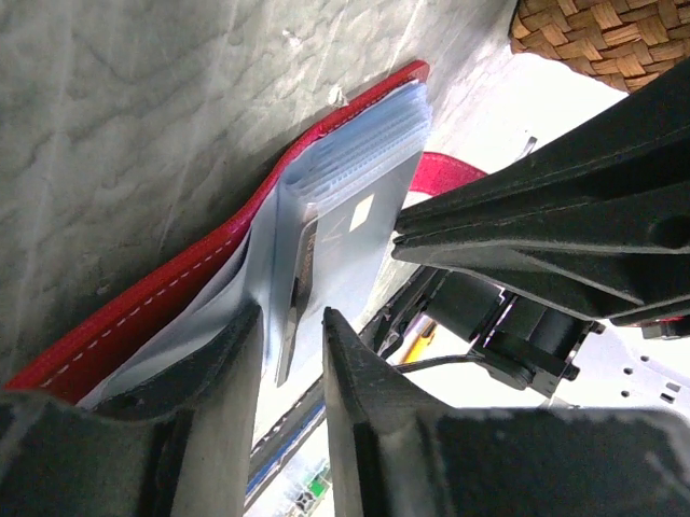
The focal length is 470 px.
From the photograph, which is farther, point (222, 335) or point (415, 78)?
point (415, 78)

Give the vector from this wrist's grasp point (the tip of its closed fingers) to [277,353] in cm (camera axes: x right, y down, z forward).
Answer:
(-0.6, 1.5, 1.3)

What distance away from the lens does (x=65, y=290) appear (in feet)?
0.26

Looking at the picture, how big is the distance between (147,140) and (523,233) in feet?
0.35

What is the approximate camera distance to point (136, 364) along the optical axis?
99 millimetres

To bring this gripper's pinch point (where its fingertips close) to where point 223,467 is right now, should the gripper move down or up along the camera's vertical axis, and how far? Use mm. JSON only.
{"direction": "down", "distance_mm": 22}

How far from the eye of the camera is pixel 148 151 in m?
0.08

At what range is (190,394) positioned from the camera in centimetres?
7.8

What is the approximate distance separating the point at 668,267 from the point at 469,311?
11.96 inches

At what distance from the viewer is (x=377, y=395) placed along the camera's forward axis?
0.260 feet

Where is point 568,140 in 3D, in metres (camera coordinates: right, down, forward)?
(0.066, -0.035, 0.142)

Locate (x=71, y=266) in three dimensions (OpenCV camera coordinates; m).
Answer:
(-0.048, 0.001, 0.079)

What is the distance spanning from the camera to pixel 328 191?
4.66 inches

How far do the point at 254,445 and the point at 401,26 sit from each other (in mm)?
240

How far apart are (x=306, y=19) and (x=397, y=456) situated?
0.09 m

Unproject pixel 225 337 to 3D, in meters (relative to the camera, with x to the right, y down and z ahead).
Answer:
(-0.028, 0.019, 0.109)

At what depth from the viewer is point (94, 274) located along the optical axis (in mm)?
84

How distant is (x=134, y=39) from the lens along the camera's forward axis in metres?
0.07

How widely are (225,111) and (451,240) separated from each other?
87 mm

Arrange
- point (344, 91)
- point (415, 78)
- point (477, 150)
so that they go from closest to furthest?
point (344, 91)
point (415, 78)
point (477, 150)

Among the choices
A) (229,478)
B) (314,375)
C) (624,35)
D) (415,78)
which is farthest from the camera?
(314,375)

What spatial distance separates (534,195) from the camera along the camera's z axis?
0.469 ft

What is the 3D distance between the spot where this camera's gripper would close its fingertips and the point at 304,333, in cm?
1.7

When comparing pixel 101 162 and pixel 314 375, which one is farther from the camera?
pixel 314 375

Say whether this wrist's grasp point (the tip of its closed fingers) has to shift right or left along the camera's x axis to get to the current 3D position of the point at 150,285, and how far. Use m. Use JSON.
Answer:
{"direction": "left", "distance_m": 0.023}

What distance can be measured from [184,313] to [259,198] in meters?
0.03

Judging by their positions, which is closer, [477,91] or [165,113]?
[165,113]
